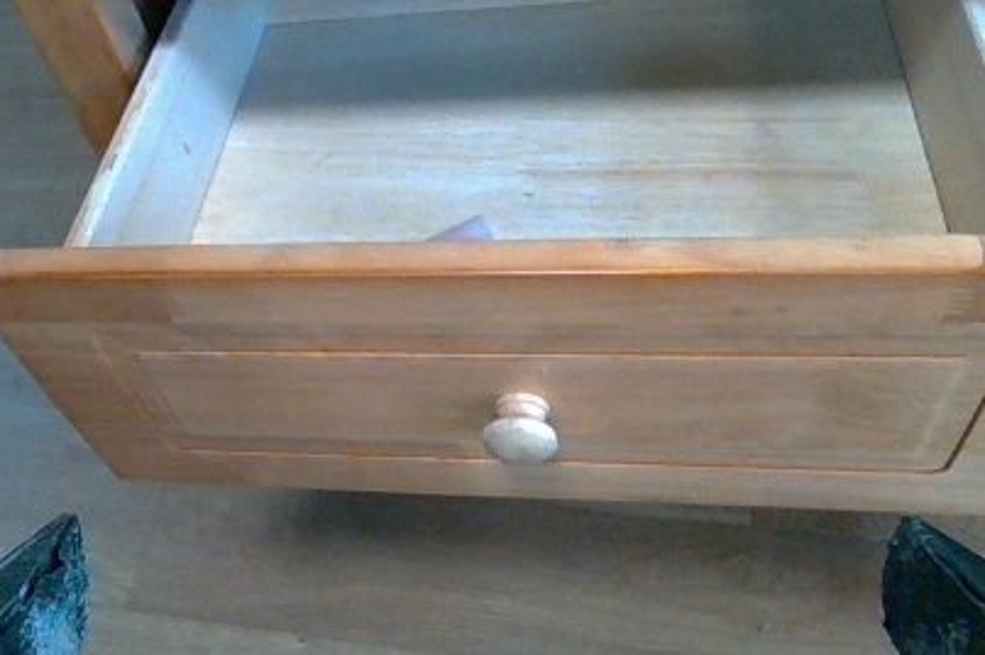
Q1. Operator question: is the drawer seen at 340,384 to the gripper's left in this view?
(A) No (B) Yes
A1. B

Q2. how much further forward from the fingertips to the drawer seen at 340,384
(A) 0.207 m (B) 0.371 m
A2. A

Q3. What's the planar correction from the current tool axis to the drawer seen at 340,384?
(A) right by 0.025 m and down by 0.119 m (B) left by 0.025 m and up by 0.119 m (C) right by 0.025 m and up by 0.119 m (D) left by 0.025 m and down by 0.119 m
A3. D

